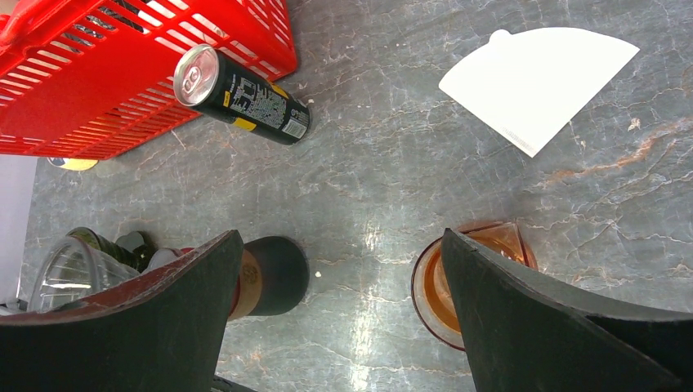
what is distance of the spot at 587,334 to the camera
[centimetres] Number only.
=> 6.1
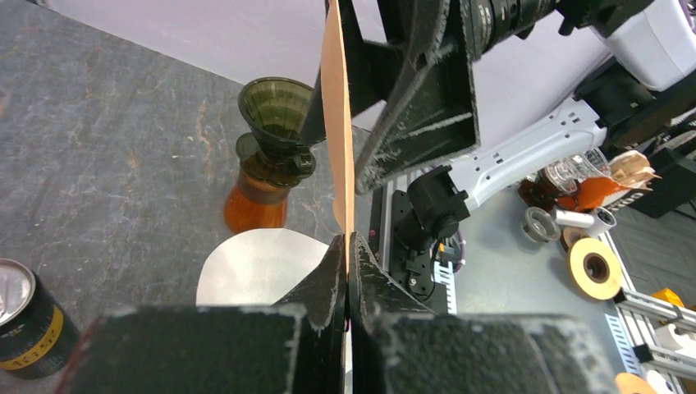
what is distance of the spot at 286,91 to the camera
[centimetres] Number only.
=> 40.8
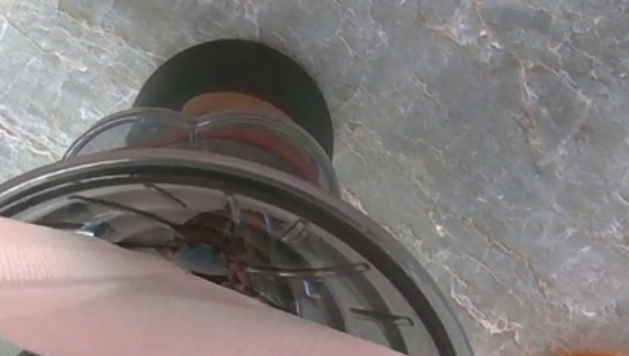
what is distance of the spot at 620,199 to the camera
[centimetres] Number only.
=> 32.8
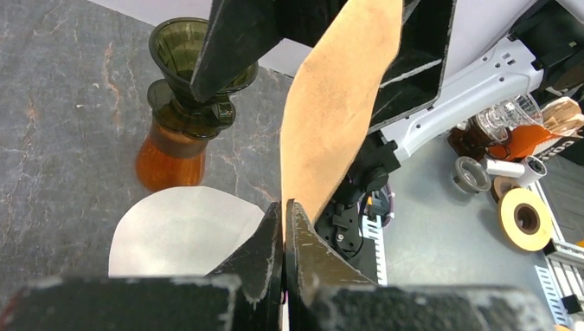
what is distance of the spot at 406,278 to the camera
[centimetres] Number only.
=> 56.4
